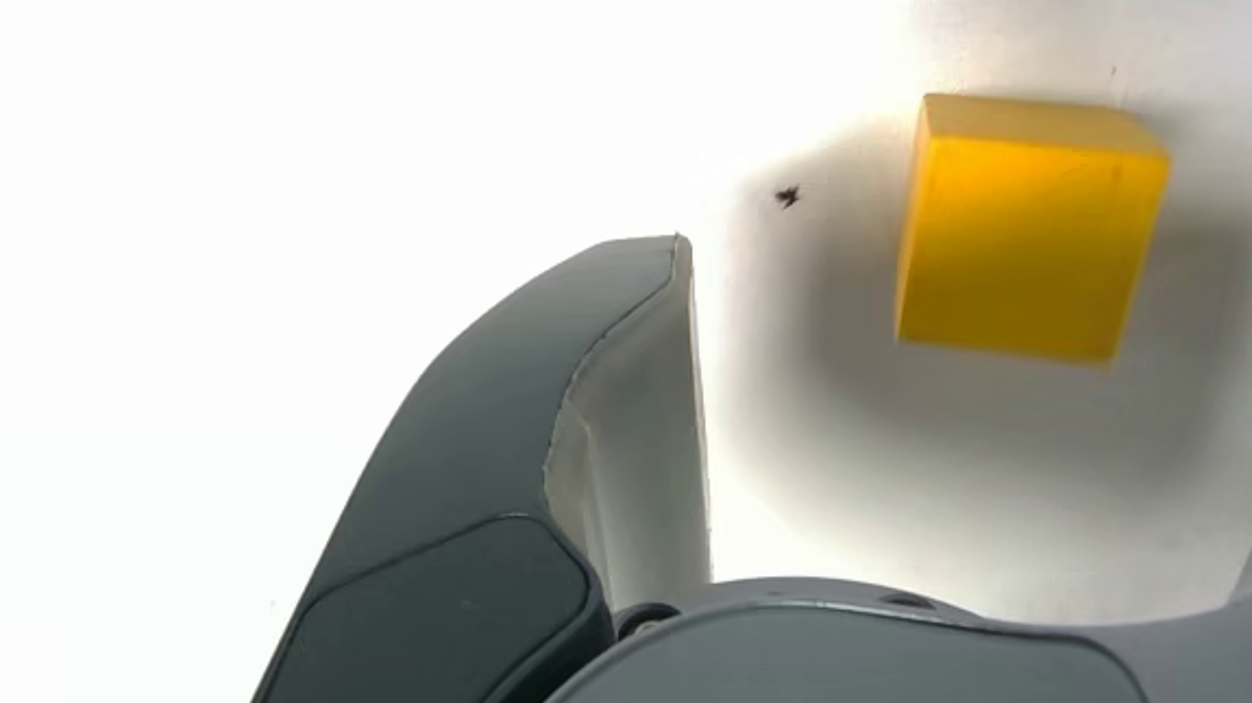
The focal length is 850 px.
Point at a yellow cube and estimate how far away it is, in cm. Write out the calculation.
Pixel: (1033, 229)
Endpoints: (908, 211), (1150, 243)
Span in the image = √((1150 − 908)² + (243 − 211)²) = 244 px
Actual span ≈ 4.1 cm
Depth = focal length × actual span / span in the image = 850 × 4.1 / 244 = 14.3 cm
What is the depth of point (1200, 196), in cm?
17.7
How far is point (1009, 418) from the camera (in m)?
0.209
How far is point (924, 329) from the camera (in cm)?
15.9
